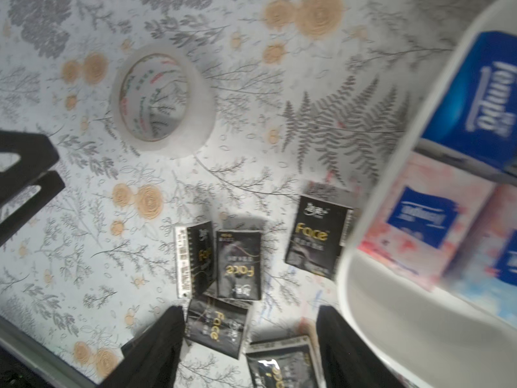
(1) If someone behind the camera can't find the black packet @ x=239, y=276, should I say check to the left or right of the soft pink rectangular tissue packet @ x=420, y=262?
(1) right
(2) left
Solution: 2
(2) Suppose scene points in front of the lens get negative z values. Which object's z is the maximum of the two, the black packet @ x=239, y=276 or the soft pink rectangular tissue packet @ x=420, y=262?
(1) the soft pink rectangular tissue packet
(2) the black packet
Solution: 1
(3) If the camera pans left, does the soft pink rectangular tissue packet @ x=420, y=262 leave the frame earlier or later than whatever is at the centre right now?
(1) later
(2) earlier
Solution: 2
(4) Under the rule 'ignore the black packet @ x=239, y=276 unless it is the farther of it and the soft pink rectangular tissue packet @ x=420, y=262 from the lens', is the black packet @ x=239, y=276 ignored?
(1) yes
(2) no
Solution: 2
